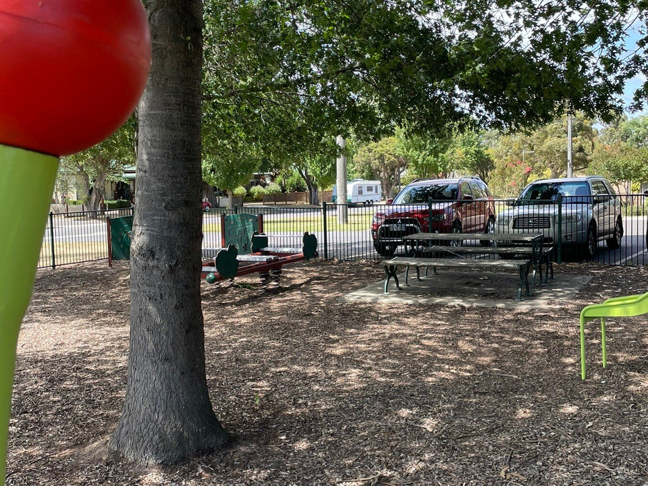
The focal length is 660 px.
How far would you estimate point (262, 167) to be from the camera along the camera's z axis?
54.2m

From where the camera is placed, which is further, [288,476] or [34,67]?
[288,476]

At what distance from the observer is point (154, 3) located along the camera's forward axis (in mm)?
4284

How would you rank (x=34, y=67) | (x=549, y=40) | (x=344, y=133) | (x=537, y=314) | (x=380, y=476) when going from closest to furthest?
1. (x=34, y=67)
2. (x=380, y=476)
3. (x=549, y=40)
4. (x=537, y=314)
5. (x=344, y=133)

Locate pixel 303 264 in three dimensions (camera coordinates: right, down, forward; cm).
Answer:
(-47, 49, 1494)

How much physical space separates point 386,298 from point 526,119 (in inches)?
147

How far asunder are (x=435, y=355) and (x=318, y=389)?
5.33 ft

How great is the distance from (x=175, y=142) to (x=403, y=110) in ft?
24.1

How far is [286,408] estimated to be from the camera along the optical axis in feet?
17.5

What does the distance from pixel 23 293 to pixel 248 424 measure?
10.3 ft

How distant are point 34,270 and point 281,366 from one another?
15.3 ft

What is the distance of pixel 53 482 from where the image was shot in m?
4.05

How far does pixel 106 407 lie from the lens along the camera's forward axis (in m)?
5.45

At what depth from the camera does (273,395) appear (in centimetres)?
564

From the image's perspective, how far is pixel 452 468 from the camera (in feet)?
13.6

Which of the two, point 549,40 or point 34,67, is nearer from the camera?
point 34,67

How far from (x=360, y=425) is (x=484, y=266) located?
563 cm

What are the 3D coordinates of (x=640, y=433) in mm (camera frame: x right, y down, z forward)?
(2175, 1309, 4619)

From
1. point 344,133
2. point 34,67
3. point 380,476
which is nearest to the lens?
point 34,67

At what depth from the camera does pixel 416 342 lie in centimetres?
748

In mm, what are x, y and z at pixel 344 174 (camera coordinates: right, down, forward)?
(874, -2915, 28107)

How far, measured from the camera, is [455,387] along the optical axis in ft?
19.0

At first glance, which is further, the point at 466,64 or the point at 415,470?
the point at 466,64
